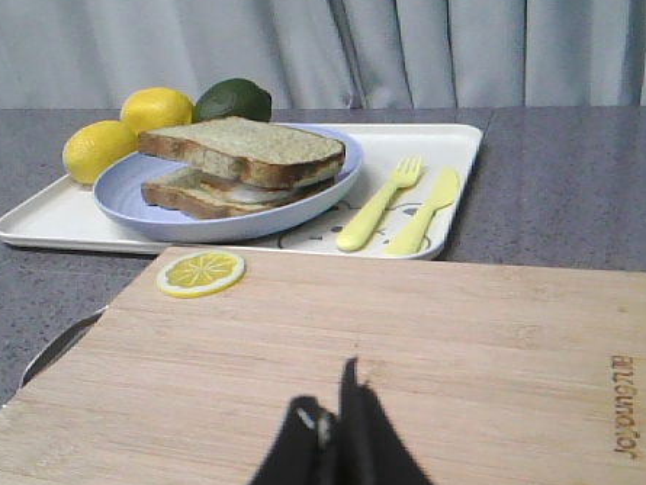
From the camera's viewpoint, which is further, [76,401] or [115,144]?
[115,144]

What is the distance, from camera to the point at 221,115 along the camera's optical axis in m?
0.699

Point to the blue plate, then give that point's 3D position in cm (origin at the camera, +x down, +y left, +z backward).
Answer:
(129,182), at (-5.3, 17.1, -63.3)

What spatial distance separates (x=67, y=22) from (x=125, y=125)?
281 mm

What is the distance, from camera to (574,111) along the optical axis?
73.4 cm

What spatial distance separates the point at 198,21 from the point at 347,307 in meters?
0.530

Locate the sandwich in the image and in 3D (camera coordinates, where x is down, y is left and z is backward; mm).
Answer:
[244, 164], at (-57, 57, -524)

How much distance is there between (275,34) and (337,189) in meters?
0.354

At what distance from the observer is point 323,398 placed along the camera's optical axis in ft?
1.165

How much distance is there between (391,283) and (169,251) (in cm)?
17.1

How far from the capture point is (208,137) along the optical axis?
0.569 meters

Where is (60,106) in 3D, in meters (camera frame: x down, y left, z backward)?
(-0.181, 0.351, -0.962)

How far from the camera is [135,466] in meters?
0.329

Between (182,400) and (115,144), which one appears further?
(115,144)

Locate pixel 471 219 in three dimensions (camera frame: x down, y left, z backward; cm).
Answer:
(-1.7, -11.3, -54.8)

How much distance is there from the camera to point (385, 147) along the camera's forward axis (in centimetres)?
69.4

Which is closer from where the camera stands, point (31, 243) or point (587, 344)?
point (587, 344)

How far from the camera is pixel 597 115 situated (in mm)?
714

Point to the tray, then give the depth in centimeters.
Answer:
(51, 217), 63.3 centimeters

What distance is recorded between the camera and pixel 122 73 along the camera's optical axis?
911mm
